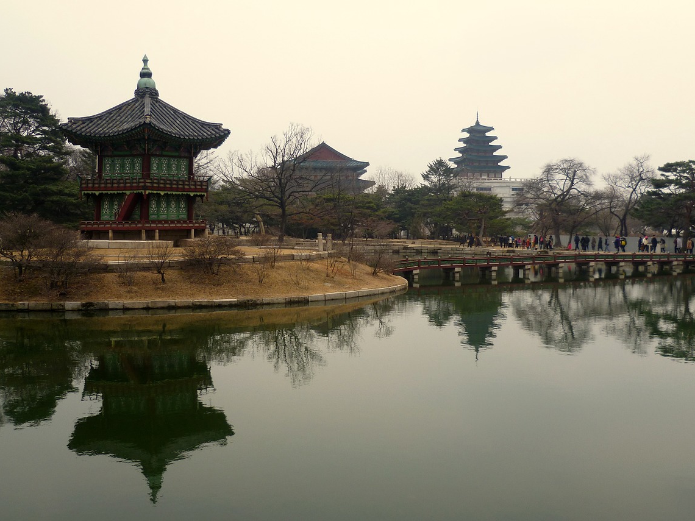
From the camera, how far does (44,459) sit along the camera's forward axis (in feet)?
35.9

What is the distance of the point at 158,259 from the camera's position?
1080 inches

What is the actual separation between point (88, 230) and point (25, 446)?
23061mm

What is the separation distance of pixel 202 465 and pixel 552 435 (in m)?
6.67

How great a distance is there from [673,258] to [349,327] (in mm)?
34630

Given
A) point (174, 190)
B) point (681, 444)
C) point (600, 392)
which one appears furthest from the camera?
point (174, 190)

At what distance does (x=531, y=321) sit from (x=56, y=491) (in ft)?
65.9

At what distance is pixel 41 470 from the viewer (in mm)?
10487

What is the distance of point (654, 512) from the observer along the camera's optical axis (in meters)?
9.04

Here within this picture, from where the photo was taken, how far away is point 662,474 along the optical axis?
10.2 m

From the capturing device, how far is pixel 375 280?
33383mm

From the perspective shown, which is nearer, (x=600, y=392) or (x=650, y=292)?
(x=600, y=392)

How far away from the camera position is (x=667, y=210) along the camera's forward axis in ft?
168

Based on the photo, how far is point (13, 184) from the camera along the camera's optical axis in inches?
1522

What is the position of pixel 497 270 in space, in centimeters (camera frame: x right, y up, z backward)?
(1113, -77, -4573)

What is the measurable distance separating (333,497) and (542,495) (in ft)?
10.6

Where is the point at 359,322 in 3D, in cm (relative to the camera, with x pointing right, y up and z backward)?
(47, -243, -2435)

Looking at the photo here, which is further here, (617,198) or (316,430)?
(617,198)

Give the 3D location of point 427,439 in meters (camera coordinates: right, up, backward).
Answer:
(1.55, -3.44, -11.88)

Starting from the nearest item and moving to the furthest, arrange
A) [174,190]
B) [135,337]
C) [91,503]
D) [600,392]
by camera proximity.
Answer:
1. [91,503]
2. [600,392]
3. [135,337]
4. [174,190]

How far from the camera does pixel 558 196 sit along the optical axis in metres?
55.4

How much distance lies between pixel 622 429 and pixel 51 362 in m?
14.9

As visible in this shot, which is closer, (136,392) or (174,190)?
(136,392)
